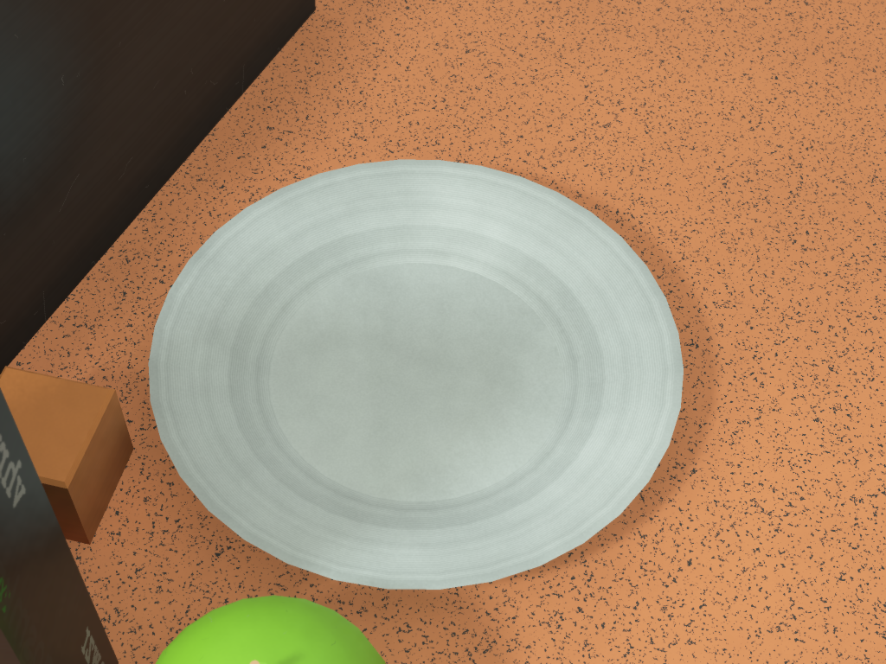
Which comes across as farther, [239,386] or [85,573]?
[239,386]

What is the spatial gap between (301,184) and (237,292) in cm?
5.3

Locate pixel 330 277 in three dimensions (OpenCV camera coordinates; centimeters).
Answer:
(-4.2, -2.0, 49.0)

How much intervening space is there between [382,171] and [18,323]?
5.77 inches

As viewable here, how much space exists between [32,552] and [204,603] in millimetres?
107

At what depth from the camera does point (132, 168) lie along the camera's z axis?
1.632 feet

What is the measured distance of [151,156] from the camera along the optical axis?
19.98 inches

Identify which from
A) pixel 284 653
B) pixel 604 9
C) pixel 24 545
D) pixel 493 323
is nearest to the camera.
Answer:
pixel 24 545

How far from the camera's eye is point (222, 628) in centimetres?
34.2

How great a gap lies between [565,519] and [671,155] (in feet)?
0.625

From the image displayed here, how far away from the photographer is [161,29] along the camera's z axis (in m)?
0.480

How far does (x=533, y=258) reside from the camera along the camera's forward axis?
0.491 meters

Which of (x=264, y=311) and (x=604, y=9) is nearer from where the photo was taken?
(x=264, y=311)

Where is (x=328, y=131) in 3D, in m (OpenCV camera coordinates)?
(-0.048, -0.084, 0.545)

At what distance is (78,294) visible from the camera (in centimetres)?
48.9

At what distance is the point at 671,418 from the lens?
1.433ft

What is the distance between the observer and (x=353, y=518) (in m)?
0.422
